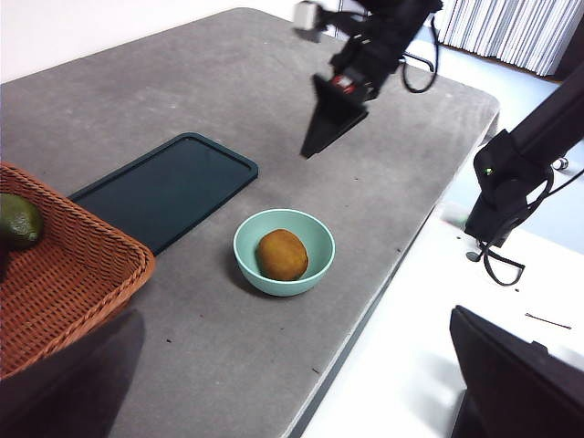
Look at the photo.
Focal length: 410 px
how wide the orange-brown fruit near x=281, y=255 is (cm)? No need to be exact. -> About 6 centimeters.
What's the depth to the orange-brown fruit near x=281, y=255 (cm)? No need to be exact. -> About 49 centimeters.
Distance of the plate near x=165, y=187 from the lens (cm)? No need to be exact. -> About 61 centimeters.
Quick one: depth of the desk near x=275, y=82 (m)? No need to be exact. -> About 0.90 meters.
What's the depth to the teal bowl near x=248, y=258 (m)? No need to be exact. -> About 0.51 meters.
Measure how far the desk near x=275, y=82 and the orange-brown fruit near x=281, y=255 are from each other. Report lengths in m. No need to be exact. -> About 0.53 meters.
